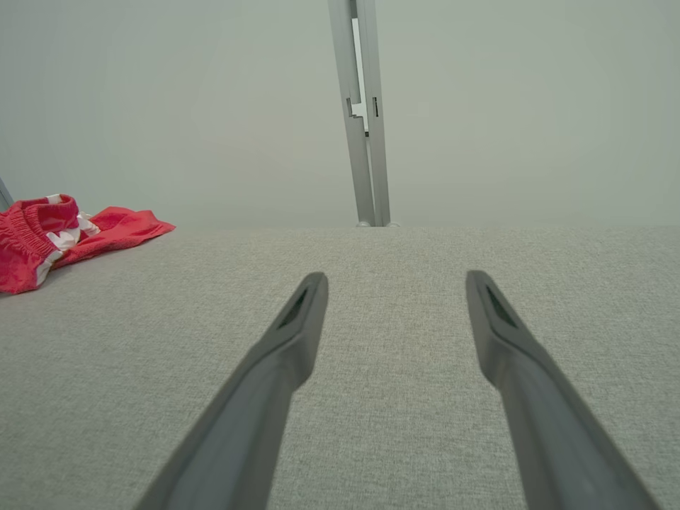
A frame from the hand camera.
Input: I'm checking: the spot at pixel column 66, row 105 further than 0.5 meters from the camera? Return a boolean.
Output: True
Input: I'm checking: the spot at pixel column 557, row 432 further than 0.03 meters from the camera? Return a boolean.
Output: True
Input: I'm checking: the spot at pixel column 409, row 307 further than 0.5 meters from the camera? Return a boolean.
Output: False
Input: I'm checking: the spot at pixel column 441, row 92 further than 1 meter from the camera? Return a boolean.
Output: False
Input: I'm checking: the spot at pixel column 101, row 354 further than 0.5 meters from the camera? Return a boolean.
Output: False
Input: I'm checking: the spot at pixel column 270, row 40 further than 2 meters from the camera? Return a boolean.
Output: False
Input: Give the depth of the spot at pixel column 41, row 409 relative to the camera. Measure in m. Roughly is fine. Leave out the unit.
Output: 0.27
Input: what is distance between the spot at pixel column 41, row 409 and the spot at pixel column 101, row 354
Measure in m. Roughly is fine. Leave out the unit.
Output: 0.05
